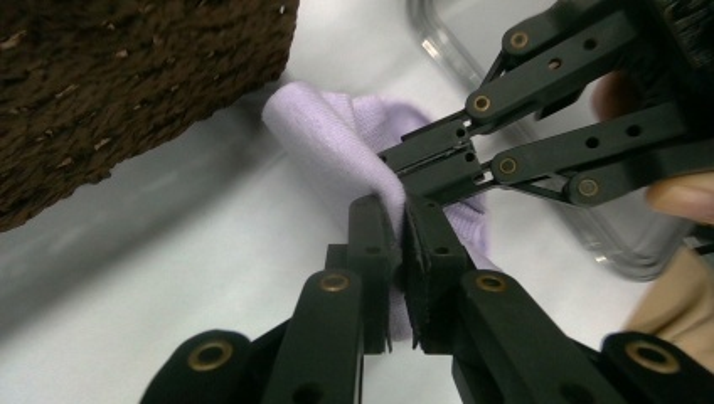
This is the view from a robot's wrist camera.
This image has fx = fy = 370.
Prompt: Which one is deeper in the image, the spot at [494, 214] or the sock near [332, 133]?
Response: the spot at [494, 214]

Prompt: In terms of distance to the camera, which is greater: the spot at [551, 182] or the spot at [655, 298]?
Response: the spot at [655, 298]

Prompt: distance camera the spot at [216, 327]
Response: 12.8 cm

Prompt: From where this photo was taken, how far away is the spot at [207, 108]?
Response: 13.6 cm

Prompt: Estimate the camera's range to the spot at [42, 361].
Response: 11.2 cm

